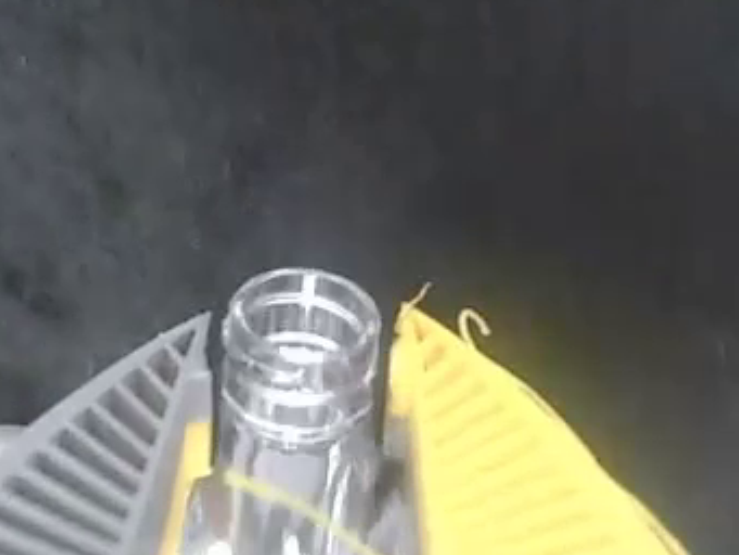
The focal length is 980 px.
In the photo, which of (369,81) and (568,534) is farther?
(369,81)

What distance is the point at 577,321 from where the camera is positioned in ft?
0.54

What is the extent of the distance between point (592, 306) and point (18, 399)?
9.9cm

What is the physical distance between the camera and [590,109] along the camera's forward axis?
0.495 feet

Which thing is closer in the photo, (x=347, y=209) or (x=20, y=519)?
(x=20, y=519)

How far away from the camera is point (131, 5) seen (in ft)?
0.47

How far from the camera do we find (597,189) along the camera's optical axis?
6.15 inches

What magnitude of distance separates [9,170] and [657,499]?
124mm

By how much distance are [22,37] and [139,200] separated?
0.03 m

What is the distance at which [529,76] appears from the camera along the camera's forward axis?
149 millimetres

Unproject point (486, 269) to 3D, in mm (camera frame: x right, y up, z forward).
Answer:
(19, 1, 162)

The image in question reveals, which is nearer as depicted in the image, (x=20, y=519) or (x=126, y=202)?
(x=20, y=519)

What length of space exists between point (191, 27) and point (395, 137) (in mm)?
35

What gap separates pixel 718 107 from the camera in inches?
5.95

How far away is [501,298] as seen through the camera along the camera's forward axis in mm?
164

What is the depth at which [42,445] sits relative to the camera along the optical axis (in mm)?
102

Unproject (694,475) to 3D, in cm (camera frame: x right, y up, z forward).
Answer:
(5.7, -3.4, 17.9)
